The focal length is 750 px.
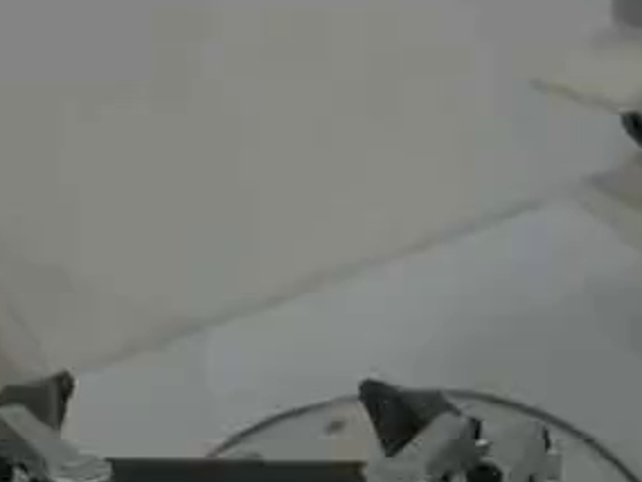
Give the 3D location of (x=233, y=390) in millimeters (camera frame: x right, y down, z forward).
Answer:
(-67, 111, 557)

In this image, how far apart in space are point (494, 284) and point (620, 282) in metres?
0.08

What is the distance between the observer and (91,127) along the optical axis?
588mm

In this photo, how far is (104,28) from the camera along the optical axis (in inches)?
22.24

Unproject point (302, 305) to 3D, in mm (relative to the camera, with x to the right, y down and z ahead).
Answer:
(-18, 54, 646)

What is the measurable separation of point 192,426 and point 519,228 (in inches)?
12.33

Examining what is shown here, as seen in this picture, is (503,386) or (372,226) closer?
(503,386)

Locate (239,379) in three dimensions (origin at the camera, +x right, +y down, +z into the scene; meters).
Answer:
(-0.063, 0.105, 0.570)

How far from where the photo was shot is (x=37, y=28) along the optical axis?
21.83 inches

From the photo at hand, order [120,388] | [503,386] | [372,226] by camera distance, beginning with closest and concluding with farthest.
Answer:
1. [503,386]
2. [120,388]
3. [372,226]

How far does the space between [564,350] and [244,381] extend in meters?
0.22

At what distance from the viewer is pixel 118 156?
23.65 inches

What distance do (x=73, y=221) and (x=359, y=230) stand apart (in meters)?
0.25

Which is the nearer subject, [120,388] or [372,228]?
[120,388]

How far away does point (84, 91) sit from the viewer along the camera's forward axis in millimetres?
578

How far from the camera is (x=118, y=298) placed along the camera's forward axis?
0.64 m

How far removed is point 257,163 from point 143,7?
0.519ft

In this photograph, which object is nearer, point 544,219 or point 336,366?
point 336,366

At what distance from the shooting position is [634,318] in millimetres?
493

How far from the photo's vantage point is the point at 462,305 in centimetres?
56.7

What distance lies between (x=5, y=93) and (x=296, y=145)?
0.24m

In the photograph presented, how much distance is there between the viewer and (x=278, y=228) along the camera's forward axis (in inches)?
25.49

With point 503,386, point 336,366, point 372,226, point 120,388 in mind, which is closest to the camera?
point 503,386
